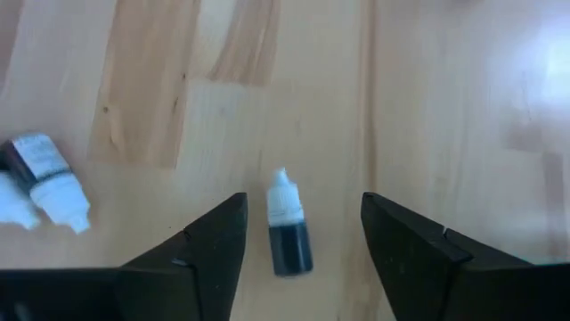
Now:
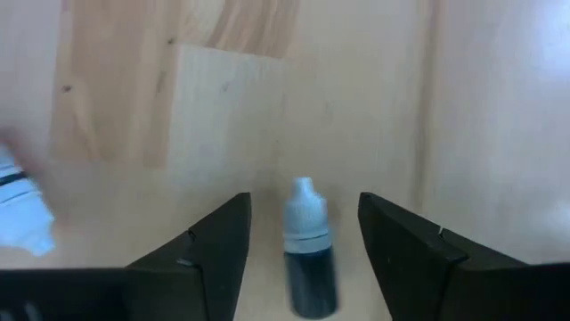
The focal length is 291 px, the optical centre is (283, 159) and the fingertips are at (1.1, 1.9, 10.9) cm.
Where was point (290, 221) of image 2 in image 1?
[271, 203]
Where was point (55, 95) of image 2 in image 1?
[96, 115]
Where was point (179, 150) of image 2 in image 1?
[187, 157]
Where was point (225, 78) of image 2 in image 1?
[223, 104]
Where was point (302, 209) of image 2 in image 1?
[280, 194]
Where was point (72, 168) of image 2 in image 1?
[105, 168]
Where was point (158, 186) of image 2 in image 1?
[170, 184]
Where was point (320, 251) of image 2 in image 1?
[296, 225]
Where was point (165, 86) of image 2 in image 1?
[178, 109]
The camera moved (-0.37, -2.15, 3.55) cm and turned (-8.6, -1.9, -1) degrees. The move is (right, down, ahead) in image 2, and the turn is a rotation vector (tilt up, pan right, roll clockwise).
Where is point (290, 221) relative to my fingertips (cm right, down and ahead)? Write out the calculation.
Match in image 1: (271, 203)
Lens distortion: small
Without the rotation = (271, 203) rotated by (8.6, 1.9, 1) degrees = (280, 159)
Parallax in y = 159 - 221 = -62 px
Pixels from centre = 159 - 159 = 0 px
Depth = (focal length * move down - pixels from centre * move ahead) / parallax = (291 * (-2.15) - 0 * 3.55) / (-62) = (-625.65 - 0) / (-62) = -625.65 / (-62) = 10.1 cm
Right of the camera = (x - centre x) * depth / focal length = (290 - 283) * 10.1 / 291 = 0.2 cm
Down from the camera = (y - centre y) * depth / focal length = (221 - 159) * 10.1 / 291 = 2.2 cm
Offset = (right, down, depth) - fingertips = (0.2, 2.2, 10.1) - (1.1, 1.9, 10.9) = (-0.9, 0.3, -0.8) cm
Would the fingertips close on that exact spot? yes
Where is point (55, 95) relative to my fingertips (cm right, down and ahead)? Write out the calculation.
Match in image 1: (96, 115)
Lens distortion: small
Without the rotation = (96, 115) rotated by (8.6, 1.9, 1) degrees = (104, 67)
Parallax in x = 104 - 55 = 49 px
Pixels from centre = 104 - 283 = -179 px
Depth = (focal length * move right - pixels from centre * move ahead) / parallax = (291 * (-0.37) - (-179) * 3.55) / 49 = (-107.67 - (-635.45)) / 49 = 527.78 / 49 = 10.8 cm
Right of the camera = (x - centre x) * depth / focal length = (55 - 283) * 10.8 / 291 = -8.5 cm
Down from the camera = (y - centre y) * depth / focal length = (95 - 159) * 10.8 / 291 = -2.4 cm
Offset = (right, down, depth) - fingertips = (-8.5, -2.4, 10.8) - (1.1, 1.9, 10.9) = (-9.6, -4.3, -0.1) cm
Would the fingertips close on that exact spot? no
